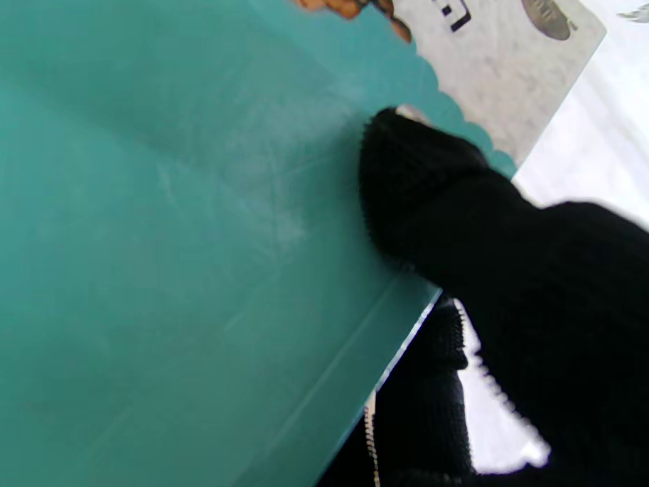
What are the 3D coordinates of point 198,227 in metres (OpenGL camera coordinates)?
(-0.034, 0.004, -0.109)

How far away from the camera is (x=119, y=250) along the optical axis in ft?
0.329

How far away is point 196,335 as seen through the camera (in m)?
0.102

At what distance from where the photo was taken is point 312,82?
5.28 inches

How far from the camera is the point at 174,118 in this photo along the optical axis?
11.3 centimetres

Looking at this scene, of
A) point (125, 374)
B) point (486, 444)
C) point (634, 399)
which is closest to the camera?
point (634, 399)

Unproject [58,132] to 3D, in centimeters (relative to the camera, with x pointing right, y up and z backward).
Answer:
(-6.7, 2.8, -10.1)

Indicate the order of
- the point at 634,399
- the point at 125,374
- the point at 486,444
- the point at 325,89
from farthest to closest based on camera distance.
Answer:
1. the point at 486,444
2. the point at 325,89
3. the point at 125,374
4. the point at 634,399

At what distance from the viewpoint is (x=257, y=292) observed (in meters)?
0.110

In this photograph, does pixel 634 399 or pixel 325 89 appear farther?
pixel 325 89

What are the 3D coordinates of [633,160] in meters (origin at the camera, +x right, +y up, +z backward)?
(0.520, 0.140, -0.621)

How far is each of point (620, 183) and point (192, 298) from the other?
2.392 ft

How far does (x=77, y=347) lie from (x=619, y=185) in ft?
2.467

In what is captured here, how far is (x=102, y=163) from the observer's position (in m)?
0.104

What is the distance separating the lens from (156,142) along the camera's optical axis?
0.360 feet

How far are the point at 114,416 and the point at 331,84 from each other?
0.386 feet

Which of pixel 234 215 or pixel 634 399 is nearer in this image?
pixel 634 399

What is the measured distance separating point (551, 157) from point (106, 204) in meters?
0.626

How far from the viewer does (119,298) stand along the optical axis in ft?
0.322

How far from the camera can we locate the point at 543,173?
0.561 m

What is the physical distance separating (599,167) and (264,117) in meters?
0.664
